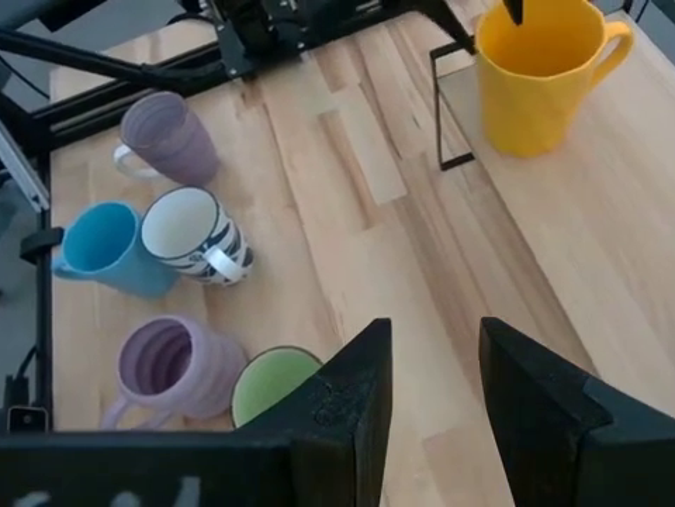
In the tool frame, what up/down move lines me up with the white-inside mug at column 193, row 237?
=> The TCP, moving up or down in the tool frame to center on the white-inside mug at column 193, row 237, needs to go 8.6 centimeters down.
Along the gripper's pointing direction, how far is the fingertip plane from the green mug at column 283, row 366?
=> Along the gripper's pointing direction, the green mug at column 283, row 366 lies ahead of the fingertips by 25.2 centimeters.
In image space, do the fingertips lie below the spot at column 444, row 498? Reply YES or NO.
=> NO.
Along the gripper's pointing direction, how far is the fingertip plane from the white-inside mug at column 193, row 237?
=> Along the gripper's pointing direction, the white-inside mug at column 193, row 237 lies ahead of the fingertips by 33.5 centimeters.
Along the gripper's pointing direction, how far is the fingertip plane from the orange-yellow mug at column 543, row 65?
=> Along the gripper's pointing direction, the orange-yellow mug at column 543, row 65 lies ahead of the fingertips by 30.7 centimeters.
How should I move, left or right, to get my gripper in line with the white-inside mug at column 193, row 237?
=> The white-inside mug at column 193, row 237 lies to the gripper's left.
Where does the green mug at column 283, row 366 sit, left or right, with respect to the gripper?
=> With the gripper as reference, the green mug at column 283, row 366 sits to the left.
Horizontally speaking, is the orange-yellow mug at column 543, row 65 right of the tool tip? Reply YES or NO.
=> YES.
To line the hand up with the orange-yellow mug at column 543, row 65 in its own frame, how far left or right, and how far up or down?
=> To center the orange-yellow mug at column 543, row 65 on the tool axis, the gripper moves 10.9 centimeters right and 7.1 centimeters up.
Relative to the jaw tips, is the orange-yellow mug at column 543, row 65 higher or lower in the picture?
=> In the picture, the orange-yellow mug at column 543, row 65 appears higher than the jaw tips.
